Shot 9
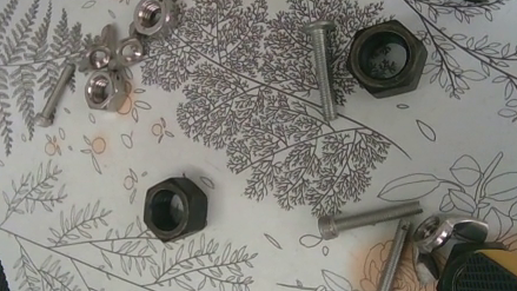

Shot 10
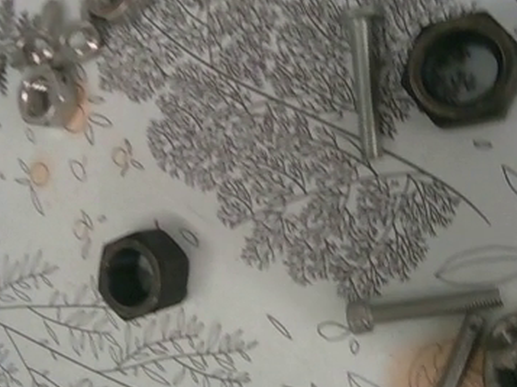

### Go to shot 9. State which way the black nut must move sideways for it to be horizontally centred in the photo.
left

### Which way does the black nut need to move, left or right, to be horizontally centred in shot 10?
right

